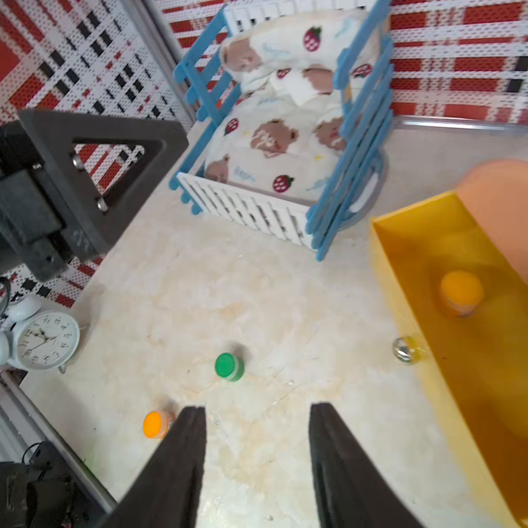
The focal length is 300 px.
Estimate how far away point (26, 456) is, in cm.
49.9
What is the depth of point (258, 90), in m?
0.577
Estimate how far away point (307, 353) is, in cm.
42.1
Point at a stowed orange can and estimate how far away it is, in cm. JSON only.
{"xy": [461, 293], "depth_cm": 26.0}
